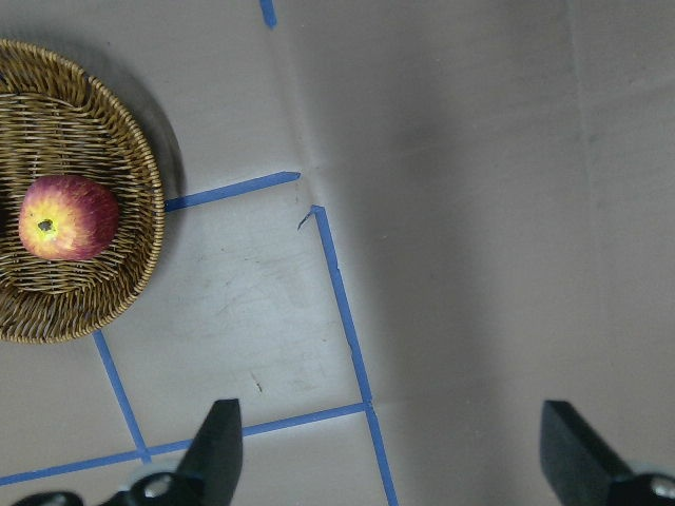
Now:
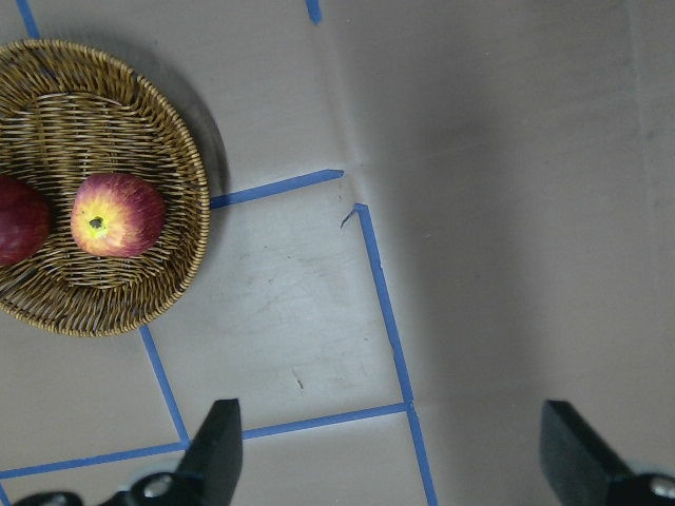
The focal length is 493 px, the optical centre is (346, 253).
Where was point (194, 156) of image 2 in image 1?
[148, 158]
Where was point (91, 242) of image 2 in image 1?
[40, 246]
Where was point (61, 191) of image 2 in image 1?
[10, 194]
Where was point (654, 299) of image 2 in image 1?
[599, 296]
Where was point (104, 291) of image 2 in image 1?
[56, 296]
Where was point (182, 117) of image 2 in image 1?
[136, 118]
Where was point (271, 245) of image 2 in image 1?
[228, 247]
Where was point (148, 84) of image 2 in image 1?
[100, 85]
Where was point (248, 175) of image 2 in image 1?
[204, 177]
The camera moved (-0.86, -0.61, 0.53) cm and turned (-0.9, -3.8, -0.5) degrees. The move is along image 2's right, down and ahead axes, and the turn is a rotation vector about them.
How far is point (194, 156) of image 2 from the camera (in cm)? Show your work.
Same point in image 1: (148, 158)
Lens distortion: small
Corrected for the turn = (148, 158) rotated by (0.9, 3.8, 0.5) degrees = (185, 151)
Shift in x = 185 − 194 = -9 px, too small to triangulate
Depth by eye ≈ 39.4 cm
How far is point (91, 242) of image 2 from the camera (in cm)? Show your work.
Same point in image 1: (40, 246)
Lens distortion: small
Corrected for the turn = (40, 246) rotated by (0.9, 3.8, 0.5) degrees = (84, 236)
Shift in x = 84 − 91 = -7 px, too small to triangulate
Depth by eye ≈ 38.7 cm
